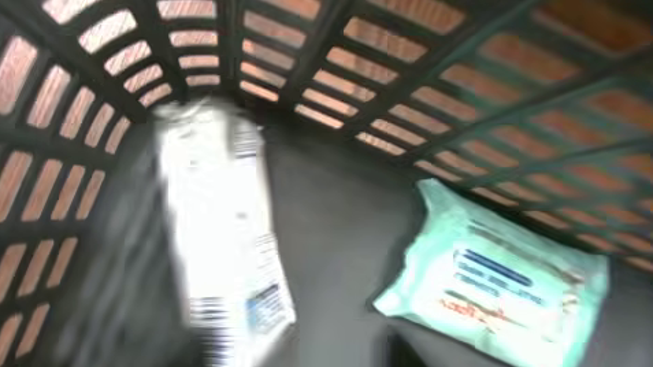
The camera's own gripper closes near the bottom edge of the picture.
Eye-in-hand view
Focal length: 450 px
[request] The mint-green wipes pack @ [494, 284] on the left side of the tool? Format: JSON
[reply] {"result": false}
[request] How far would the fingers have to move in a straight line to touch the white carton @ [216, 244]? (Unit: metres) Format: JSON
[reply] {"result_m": 0.129}
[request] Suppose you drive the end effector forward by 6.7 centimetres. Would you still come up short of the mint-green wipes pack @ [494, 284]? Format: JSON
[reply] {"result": true}
